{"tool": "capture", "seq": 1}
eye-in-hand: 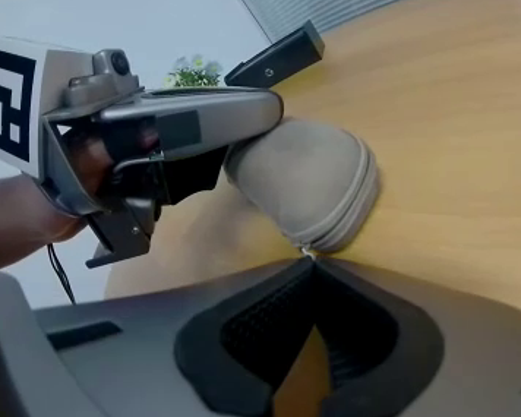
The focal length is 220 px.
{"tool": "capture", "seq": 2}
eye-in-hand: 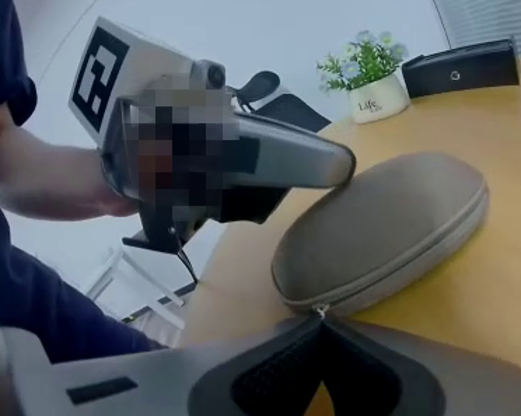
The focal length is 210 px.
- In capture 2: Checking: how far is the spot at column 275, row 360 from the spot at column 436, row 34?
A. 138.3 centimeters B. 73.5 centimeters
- A
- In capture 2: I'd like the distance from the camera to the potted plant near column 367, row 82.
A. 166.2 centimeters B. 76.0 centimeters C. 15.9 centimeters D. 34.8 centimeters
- D
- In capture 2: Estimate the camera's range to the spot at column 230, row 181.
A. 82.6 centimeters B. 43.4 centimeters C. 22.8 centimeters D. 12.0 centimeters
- D
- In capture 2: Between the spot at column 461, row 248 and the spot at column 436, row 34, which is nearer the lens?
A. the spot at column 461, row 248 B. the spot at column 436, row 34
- A
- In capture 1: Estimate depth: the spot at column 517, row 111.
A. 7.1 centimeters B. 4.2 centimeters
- A
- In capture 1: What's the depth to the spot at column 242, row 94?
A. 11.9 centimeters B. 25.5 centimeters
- A
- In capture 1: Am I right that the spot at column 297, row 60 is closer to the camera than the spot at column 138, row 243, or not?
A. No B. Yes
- A
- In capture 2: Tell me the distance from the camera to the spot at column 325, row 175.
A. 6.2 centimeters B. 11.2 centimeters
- B
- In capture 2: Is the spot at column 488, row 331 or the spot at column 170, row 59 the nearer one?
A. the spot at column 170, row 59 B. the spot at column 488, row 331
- B
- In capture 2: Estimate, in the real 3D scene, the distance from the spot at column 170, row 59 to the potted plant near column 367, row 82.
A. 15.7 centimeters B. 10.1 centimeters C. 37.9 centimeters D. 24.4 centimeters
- C
